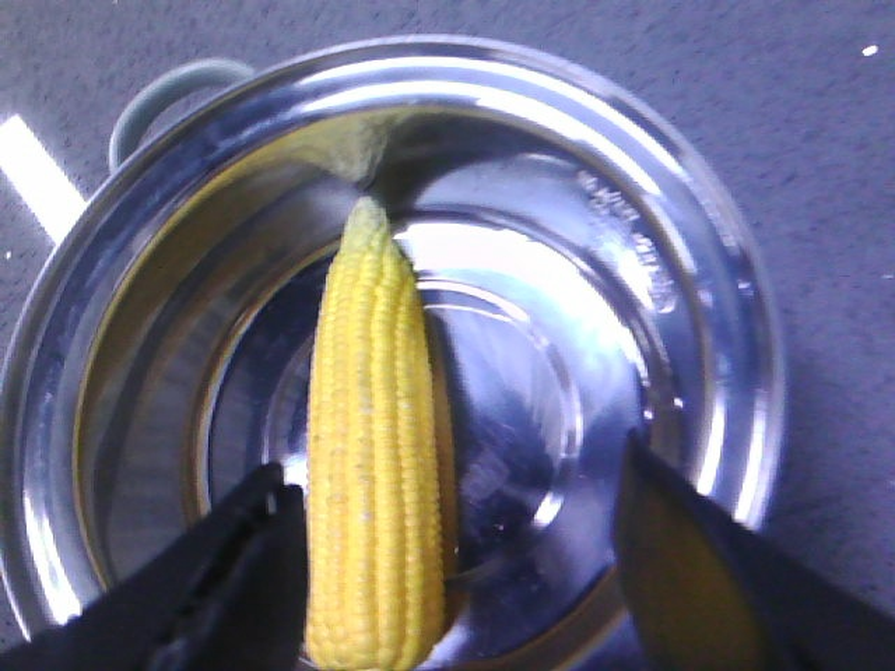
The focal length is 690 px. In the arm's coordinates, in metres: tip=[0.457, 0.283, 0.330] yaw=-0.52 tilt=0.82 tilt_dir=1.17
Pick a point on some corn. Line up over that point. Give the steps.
Corn: pixel (374, 516)
Where the gripper would land: (517, 584)
Gap right in the image ≈ -0.043 m
Gap up in the image ≈ 0.019 m
Image right, in the arm's axes = (cos(yaw), sin(yaw)) = (cos(-0.52), sin(-0.52)) = (0.868, -0.497)
Image up, in the arm's axes = (-sin(yaw), cos(yaw)) = (0.497, 0.868)
Move = gap right * image right + gap up * image up = -0.043 * (0.868, -0.497) + 0.019 * (0.497, 0.868) = (-0.028, 0.038) m
Target = tip + move = (0.457, 0.283) + (-0.028, 0.038) = (0.429, 0.321) m
Length of the move = sqrt((-0.028)^2 + 0.038^2) = 0.047 m
Lined up to begin with (within 0.02 m)? 0.047 >= 0.02, so no
